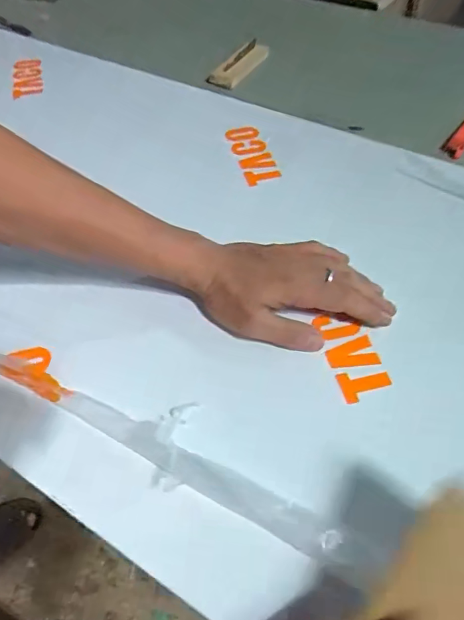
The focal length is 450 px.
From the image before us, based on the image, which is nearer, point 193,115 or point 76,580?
point 193,115

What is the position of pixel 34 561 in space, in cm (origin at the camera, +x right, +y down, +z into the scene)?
(-48.8, 61.8, 110.6)

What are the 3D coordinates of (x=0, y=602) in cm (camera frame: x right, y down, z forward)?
(-51.9, 65.5, 100.8)

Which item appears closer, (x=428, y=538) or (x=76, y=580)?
(x=428, y=538)

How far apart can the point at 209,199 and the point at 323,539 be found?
67.1 cm

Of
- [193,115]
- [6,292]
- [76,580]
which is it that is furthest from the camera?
[76,580]

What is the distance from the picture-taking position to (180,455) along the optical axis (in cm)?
33.1

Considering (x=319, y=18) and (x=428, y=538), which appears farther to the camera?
(x=319, y=18)

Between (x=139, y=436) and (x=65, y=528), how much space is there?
3.273 feet

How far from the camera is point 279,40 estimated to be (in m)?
0.790

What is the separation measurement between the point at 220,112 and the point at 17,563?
1104 millimetres

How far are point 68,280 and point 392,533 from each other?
34.2 centimetres

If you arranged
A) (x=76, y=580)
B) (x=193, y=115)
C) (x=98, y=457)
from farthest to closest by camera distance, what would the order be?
1. (x=76, y=580)
2. (x=193, y=115)
3. (x=98, y=457)

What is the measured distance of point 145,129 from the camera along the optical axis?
0.772 m

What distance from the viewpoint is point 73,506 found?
0.317 meters

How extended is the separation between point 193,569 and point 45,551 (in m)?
1.035

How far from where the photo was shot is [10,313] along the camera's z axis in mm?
412

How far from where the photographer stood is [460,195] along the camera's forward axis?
470mm

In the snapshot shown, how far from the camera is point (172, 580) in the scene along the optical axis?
290 mm

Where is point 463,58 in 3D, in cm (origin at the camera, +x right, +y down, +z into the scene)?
(42.0, -45.8, 80.7)

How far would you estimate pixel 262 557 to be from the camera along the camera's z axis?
29.4 centimetres

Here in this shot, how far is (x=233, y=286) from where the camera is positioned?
1.186 feet

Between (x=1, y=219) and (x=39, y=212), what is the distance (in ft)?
0.081
